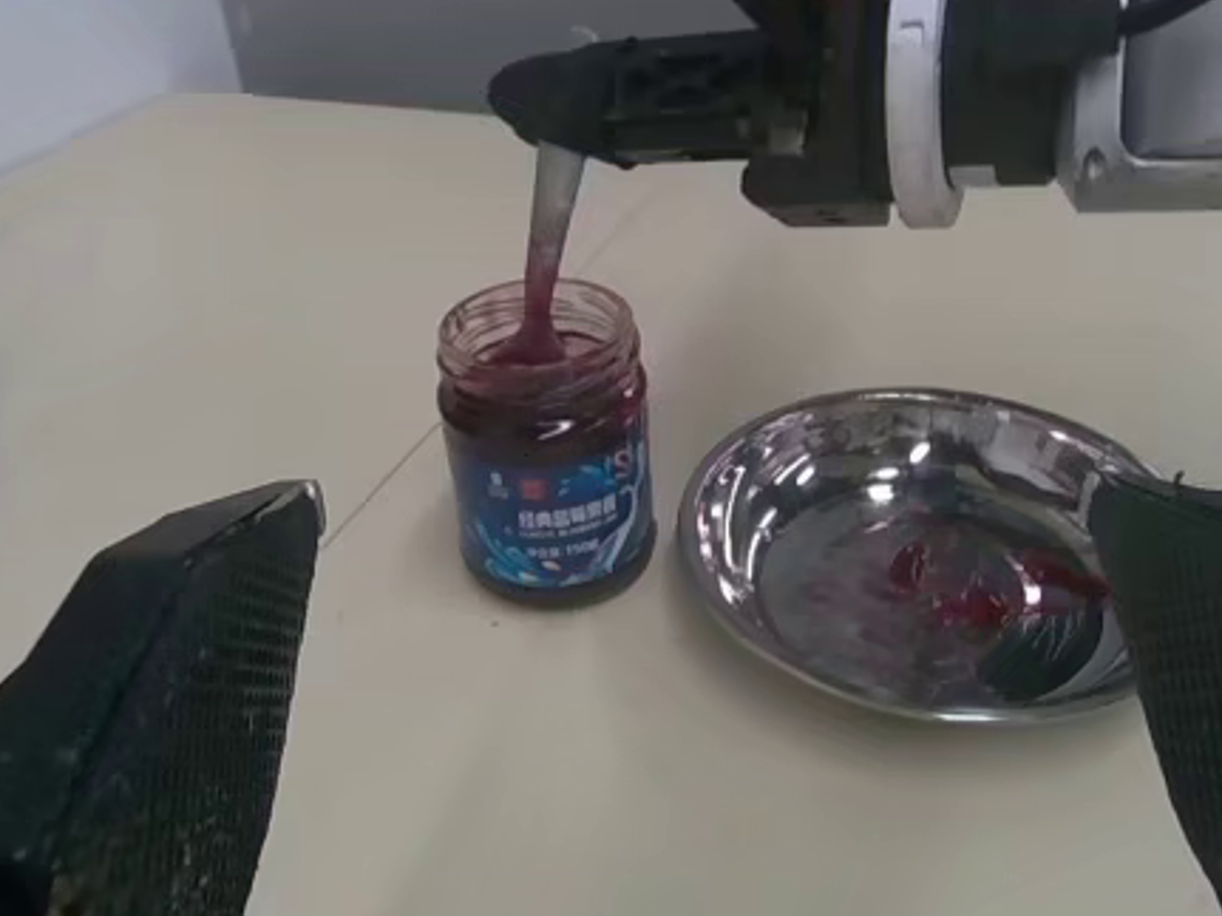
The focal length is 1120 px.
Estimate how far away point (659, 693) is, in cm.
29.5
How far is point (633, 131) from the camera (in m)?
0.274
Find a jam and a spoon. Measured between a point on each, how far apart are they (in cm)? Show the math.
Jam: pixel (534, 338), depth ≈ 29.9 cm
Spoon: pixel (551, 236), depth ≈ 30.2 cm
Difference across the image ≈ 2.8 cm
Depth difference = 30.2 − 29.9 = 0.3 cm
Distance = √(difference across the image² + depth difference²) = √(2.8² + 0.3²) = 2.8 cm
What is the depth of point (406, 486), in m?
0.375
